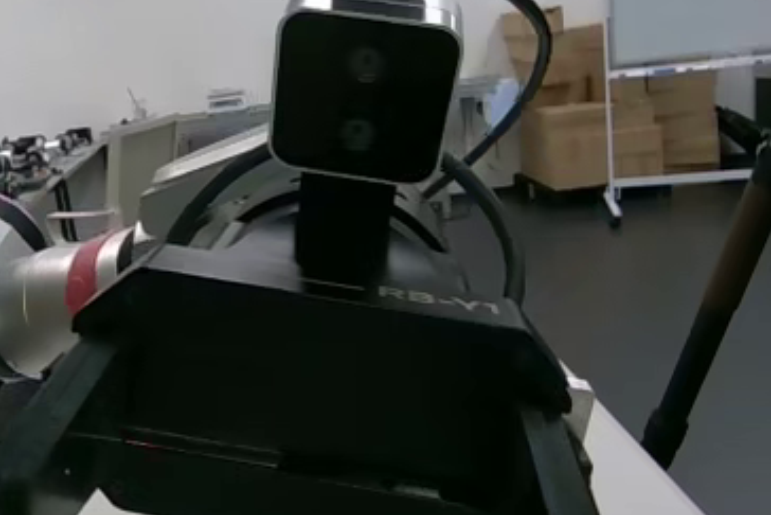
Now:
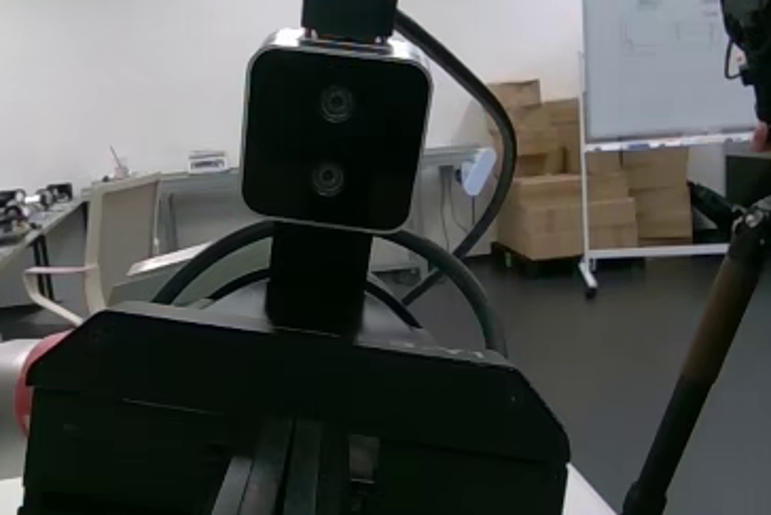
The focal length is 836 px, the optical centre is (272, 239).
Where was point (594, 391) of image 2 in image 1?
[618, 320]
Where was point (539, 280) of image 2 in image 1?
[562, 211]
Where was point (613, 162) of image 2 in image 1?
[638, 88]
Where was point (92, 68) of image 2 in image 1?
[106, 10]
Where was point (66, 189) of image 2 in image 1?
[85, 133]
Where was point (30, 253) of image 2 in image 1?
[52, 198]
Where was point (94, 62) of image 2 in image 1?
[107, 3]
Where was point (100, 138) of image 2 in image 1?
[117, 81]
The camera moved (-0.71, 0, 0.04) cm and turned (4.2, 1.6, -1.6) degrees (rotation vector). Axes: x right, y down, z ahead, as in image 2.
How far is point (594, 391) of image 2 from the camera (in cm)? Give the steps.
Match in image 1: (618, 320)
Lens distortion: small
Corrected for the turn = (618, 320) rotated by (-4.2, -1.6, 1.6) degrees = (591, 391)
Disparity in x = 591 - 594 = -3 px, too small to triangulate
Depth by eye: about 320.3 cm
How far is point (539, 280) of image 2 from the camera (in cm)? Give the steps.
Match in image 1: (562, 211)
Lens distortion: small
Corrected for the turn = (562, 211) rotated by (-4.2, -1.6, 1.6) degrees = (536, 280)
Disparity in x = 536 - 539 = -3 px, too small to triangulate
Depth by eye: about 490.8 cm
